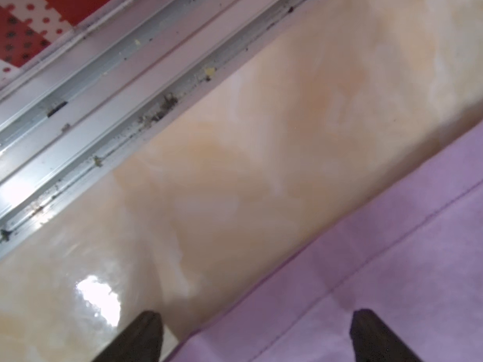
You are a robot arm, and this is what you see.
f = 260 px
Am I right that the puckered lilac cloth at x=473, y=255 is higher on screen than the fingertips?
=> Yes.
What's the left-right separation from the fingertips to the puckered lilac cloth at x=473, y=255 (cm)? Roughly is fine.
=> Roughly 9 cm to the right.
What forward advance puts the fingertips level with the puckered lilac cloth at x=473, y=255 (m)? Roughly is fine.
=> I'd say 0.02 m.
